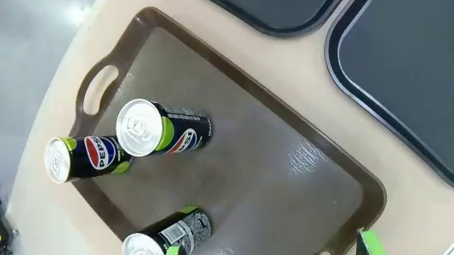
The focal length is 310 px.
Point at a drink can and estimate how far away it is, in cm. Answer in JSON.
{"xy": [185, 229], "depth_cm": 32.0}
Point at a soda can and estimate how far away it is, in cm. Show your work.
Location: (151, 127)
Opposite edges: (164, 106), (164, 152)
Span in the image = 152 - 106 = 46 px
True span ≈ 4.2 cm
Distance from the camera = focal length · true span / span in the image = 310 · 4.2 / 46 = 28.3 cm
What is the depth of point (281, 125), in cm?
34.8
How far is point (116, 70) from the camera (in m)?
0.403
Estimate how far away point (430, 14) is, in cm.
28.7
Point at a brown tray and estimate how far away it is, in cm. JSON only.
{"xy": [286, 197], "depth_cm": 35.5}
